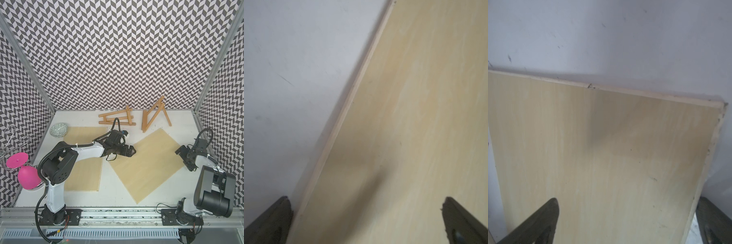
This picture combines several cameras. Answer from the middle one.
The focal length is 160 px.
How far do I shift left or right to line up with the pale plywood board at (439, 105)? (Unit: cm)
right 8.2
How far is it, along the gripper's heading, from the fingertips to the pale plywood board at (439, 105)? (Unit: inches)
3.1
